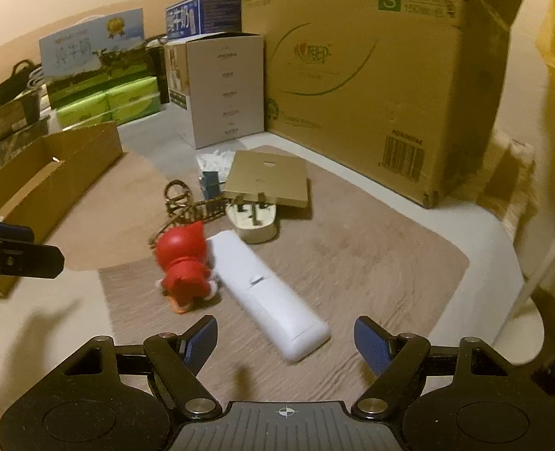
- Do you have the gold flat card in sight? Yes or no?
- yes
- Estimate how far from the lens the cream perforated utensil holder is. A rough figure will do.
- no cream perforated utensil holder in this image
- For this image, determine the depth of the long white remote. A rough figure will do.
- 22 centimeters
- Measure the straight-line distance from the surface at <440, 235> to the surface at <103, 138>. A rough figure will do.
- 50 centimeters
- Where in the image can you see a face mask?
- no face mask visible
